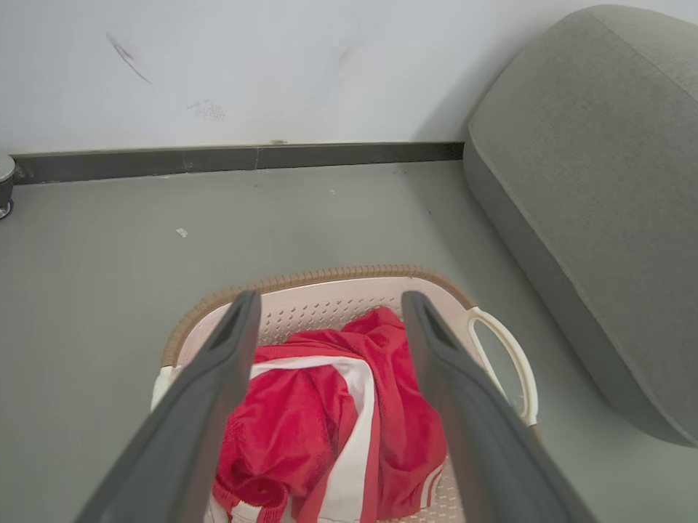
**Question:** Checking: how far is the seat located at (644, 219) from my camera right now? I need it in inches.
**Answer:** around 15.5 inches

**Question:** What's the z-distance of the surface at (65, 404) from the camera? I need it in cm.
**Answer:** around 34.3 centimetres

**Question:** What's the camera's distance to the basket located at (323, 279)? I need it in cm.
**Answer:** around 33.3 centimetres

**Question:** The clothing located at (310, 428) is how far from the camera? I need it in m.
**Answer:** around 0.314 metres

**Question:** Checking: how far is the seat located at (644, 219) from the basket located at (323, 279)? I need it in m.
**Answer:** around 0.361 metres

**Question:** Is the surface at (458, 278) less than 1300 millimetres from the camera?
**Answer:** yes

